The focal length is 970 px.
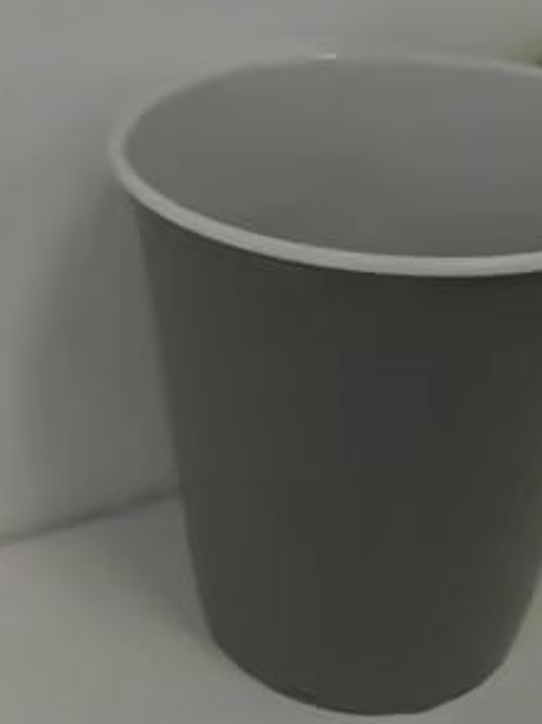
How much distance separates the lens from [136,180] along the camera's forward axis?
0.31 meters

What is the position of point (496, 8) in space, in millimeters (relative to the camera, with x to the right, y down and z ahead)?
(107, -169, 464)

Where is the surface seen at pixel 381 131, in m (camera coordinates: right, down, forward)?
(0.050, -0.105, 0.441)

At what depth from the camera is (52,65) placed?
1.251 feet

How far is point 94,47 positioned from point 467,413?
210 mm

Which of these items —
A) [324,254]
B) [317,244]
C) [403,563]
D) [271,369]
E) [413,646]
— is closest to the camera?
[324,254]

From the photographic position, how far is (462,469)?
329mm

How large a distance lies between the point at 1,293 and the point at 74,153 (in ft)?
0.23

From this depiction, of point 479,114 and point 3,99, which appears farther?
point 479,114

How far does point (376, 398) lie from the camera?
0.31 m

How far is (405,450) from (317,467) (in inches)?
1.22

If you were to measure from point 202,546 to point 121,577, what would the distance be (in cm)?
8.3

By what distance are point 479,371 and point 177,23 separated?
0.657 feet

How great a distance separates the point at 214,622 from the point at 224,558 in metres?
0.06

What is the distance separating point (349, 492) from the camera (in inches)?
13.19

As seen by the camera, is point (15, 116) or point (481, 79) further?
point (481, 79)

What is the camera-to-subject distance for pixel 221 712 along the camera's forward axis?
0.41 m

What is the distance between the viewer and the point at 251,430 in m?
0.33

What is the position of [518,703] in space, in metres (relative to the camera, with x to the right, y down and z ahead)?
(0.105, 0.144, 0.414)

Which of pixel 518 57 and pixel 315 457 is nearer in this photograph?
pixel 315 457

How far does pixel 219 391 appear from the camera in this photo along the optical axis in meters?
0.33

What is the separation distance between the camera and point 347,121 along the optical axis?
43.7 centimetres

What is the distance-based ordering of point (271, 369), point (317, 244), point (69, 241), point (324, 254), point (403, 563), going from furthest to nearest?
point (317, 244) > point (69, 241) > point (403, 563) > point (271, 369) > point (324, 254)
